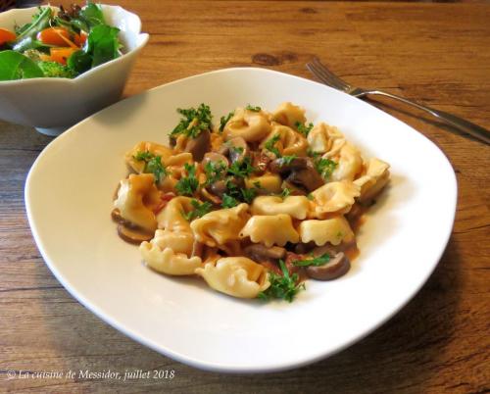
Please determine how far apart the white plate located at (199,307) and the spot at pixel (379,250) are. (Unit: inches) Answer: about 4.5 inches
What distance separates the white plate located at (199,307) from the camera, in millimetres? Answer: about 394 millimetres
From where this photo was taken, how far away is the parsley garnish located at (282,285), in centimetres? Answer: about 40.4 centimetres
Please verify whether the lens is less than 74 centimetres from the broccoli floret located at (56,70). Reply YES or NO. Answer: YES
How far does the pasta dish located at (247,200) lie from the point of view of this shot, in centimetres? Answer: about 46.9 centimetres
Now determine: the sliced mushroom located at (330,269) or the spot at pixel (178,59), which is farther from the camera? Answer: the spot at pixel (178,59)
